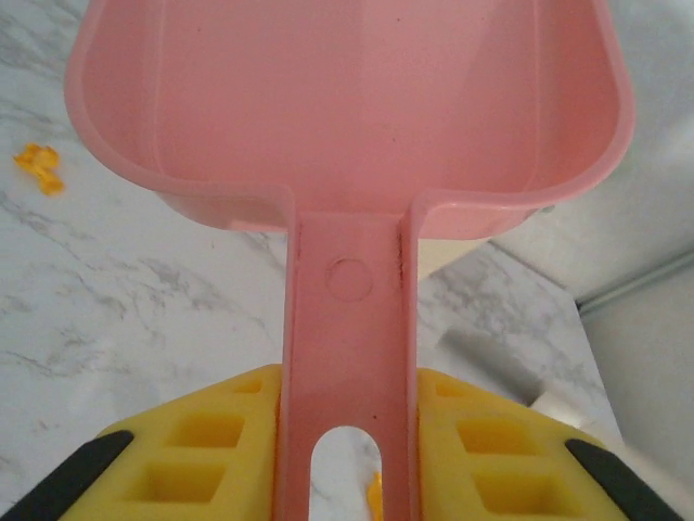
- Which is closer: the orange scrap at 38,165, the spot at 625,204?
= orange scrap at 38,165
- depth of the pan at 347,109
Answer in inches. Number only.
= 5.2
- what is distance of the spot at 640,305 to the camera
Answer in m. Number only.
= 0.878
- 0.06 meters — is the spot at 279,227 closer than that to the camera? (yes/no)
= no
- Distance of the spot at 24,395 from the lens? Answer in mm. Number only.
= 289
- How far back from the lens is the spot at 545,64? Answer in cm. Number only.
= 13.2
